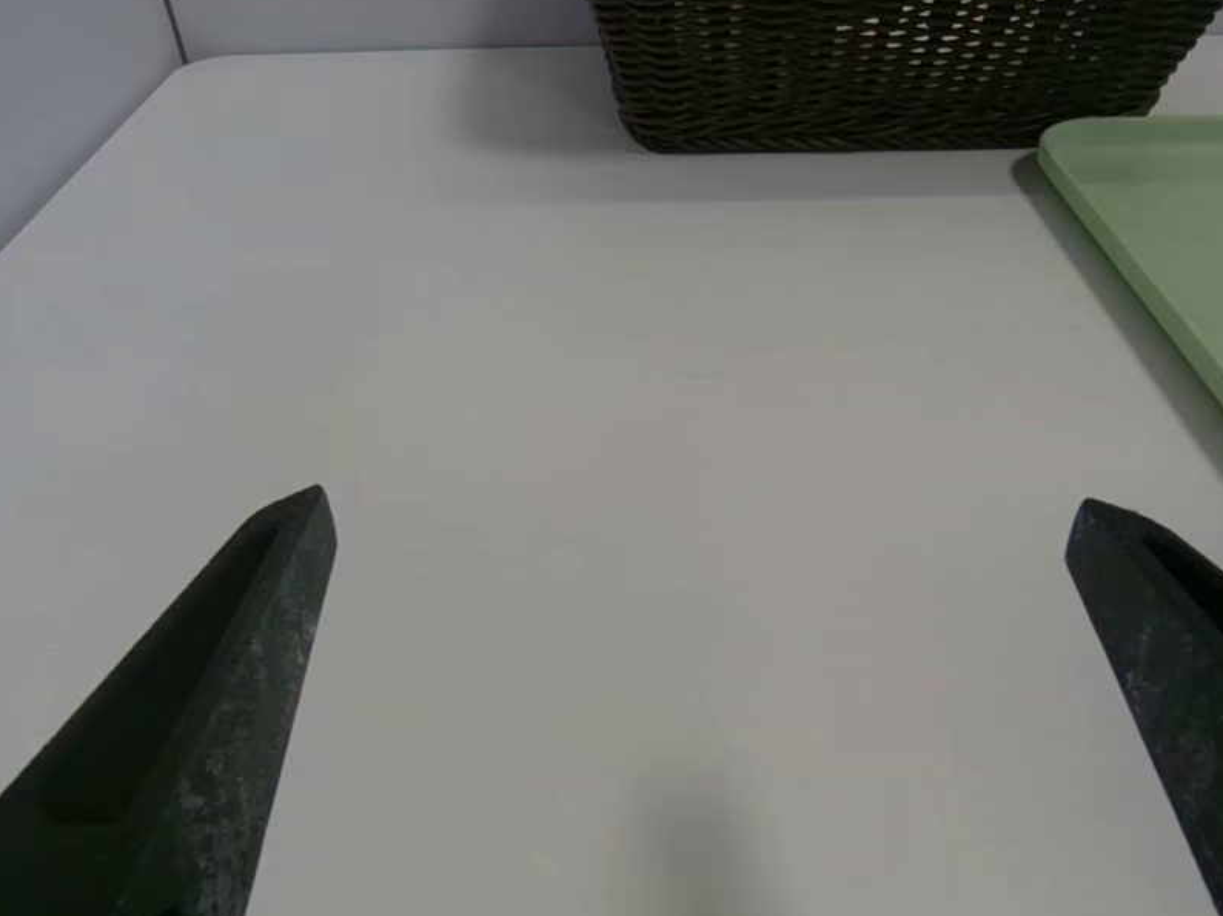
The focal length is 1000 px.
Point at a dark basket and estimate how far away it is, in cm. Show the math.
Location: (752, 68)
Edge pixels: (610, 70), (1172, 70)
Apparent size = 1172 - 610 = 562 px
Actual size ≈ 24.1 cm
Distance = focal length · actual size / apparent size = 1000 · 24.1 / 562 = 42.9 cm
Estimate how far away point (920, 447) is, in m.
0.28
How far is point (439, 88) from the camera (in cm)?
52.3
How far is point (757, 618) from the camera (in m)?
0.24
